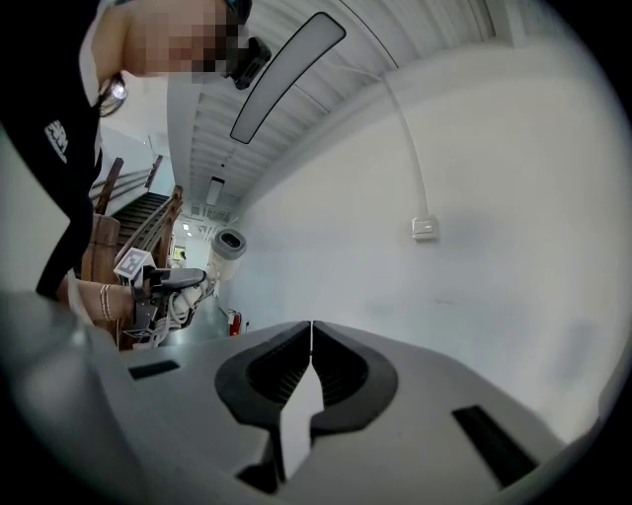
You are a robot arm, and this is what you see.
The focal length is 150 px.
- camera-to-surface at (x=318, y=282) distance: 93 cm
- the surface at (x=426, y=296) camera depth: 48 cm
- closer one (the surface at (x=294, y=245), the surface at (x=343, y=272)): The surface at (x=343, y=272)
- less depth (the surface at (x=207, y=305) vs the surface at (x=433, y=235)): The surface at (x=433, y=235)
